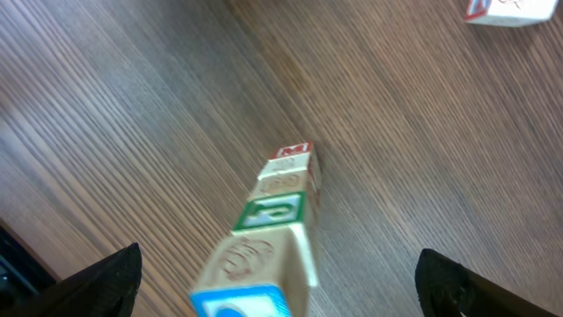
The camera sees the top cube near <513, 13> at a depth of 150 millimetres.
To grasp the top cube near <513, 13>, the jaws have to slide right.
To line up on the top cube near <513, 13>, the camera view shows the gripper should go up.
